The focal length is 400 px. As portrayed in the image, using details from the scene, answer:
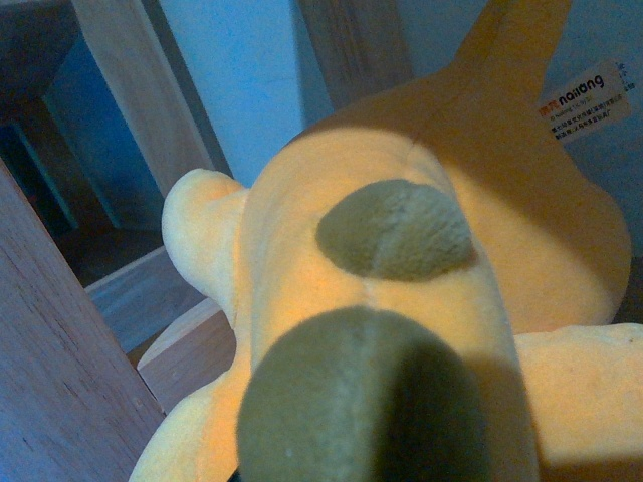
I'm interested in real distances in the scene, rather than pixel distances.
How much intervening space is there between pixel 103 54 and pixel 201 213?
36.3cm

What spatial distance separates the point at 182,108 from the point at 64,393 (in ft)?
1.169

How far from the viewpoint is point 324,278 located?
5.8 centimetres

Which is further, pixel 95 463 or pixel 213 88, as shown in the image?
pixel 213 88

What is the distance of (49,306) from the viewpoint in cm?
13.4

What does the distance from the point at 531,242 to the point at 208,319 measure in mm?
128

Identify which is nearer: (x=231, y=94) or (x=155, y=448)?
(x=155, y=448)

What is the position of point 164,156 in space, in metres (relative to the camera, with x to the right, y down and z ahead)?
(-0.169, -0.096, 0.429)

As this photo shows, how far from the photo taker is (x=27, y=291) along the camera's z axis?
130 mm

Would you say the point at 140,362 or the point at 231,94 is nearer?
the point at 140,362

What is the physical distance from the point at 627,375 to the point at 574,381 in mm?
11

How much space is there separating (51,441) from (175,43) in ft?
1.319

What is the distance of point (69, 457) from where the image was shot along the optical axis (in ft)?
0.463

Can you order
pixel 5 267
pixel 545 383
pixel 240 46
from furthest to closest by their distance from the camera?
pixel 240 46 → pixel 5 267 → pixel 545 383

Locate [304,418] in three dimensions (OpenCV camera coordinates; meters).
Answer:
(-0.002, 0.020, 0.046)

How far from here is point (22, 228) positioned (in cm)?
12.8

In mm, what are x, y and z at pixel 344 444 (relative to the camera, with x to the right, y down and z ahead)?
(2, 22, 44)

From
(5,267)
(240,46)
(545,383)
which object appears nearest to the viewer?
(545,383)

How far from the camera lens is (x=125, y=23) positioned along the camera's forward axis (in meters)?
0.395

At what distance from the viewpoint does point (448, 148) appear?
4.29 inches

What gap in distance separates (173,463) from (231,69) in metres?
0.388

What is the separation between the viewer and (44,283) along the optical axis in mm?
133

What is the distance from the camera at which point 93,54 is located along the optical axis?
0.392 m
